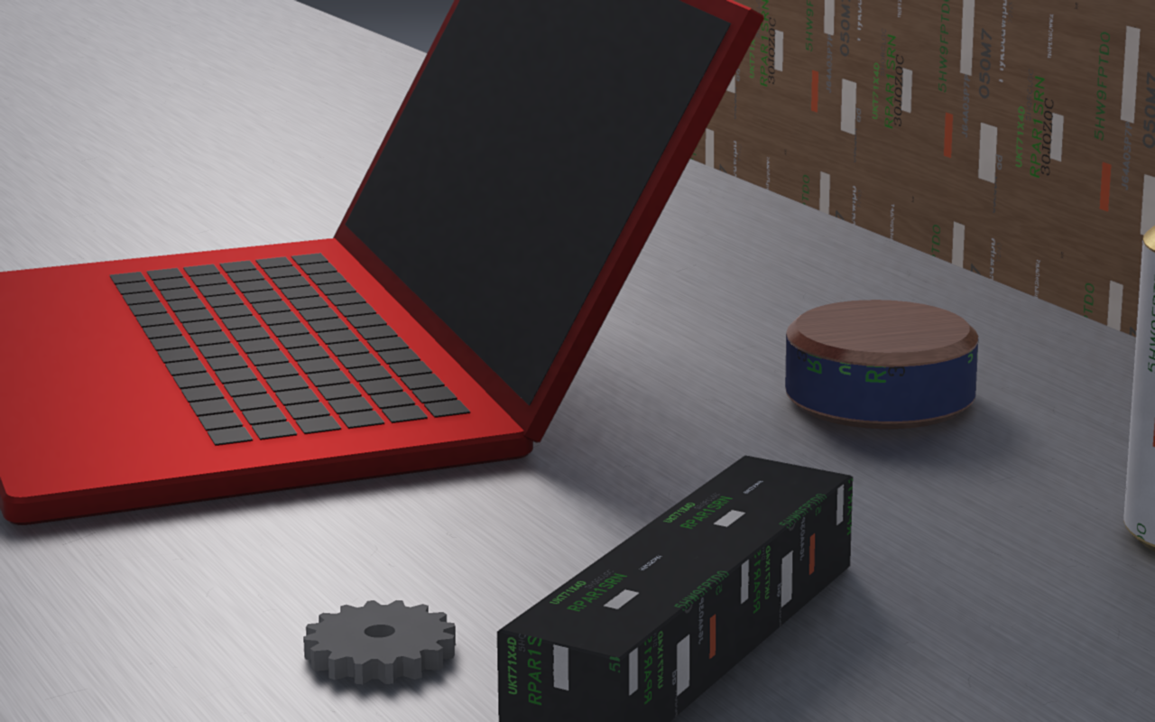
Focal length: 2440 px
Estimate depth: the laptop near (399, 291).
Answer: 120.6 centimetres
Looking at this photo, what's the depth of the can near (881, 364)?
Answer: 104.8 centimetres
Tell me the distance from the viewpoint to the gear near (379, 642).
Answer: 84.2 centimetres
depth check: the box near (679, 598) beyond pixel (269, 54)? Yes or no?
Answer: no
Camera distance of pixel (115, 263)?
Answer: 127.1 centimetres
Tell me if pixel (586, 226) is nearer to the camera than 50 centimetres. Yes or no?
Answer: no
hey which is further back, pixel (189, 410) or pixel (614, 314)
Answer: pixel (614, 314)
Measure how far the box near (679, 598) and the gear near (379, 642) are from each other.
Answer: 11.1 centimetres
